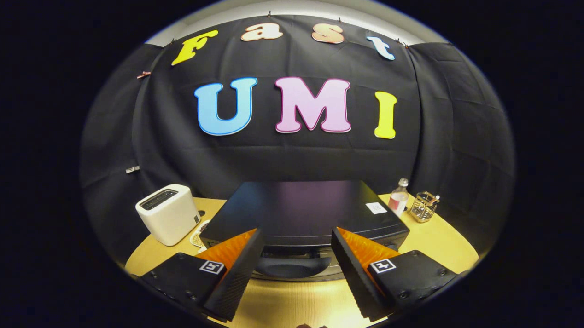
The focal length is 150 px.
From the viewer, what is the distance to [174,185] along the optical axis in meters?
0.43

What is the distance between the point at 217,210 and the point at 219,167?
250 millimetres

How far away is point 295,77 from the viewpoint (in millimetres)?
600

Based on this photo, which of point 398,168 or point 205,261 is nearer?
point 205,261

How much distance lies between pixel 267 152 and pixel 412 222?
691 mm

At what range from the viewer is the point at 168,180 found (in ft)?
2.24

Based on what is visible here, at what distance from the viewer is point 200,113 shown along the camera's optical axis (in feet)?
2.01

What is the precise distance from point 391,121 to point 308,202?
0.75 m

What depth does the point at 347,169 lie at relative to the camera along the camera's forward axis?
28.94 inches

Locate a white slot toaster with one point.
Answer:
(168, 213)

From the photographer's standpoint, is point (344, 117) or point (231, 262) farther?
point (344, 117)

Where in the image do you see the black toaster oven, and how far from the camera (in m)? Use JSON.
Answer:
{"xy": [299, 212], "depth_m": 0.248}

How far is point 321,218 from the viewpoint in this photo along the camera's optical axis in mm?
227

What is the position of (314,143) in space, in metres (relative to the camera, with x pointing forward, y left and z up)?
(0.694, -0.106, 0.112)

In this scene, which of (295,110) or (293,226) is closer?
(293,226)

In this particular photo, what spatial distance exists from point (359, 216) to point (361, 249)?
149mm

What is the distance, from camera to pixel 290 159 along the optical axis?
709mm

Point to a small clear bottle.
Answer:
(399, 197)

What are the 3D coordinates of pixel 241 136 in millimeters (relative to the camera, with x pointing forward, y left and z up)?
(666, 234, 146)

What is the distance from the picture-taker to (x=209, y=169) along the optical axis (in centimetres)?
69.5

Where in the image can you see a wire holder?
(423, 206)
